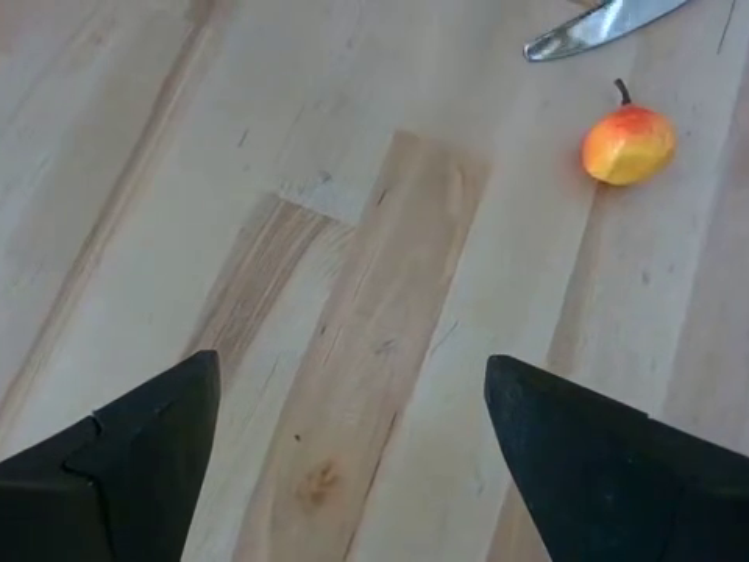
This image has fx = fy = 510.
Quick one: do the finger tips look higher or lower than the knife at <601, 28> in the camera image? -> lower
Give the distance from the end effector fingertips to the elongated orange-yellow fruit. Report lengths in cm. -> 15.2 cm
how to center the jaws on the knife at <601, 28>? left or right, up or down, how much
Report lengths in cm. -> right by 12.2 cm, up by 8.7 cm
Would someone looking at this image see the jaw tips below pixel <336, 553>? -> no
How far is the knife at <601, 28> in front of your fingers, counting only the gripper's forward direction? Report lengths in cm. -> 15.6 cm
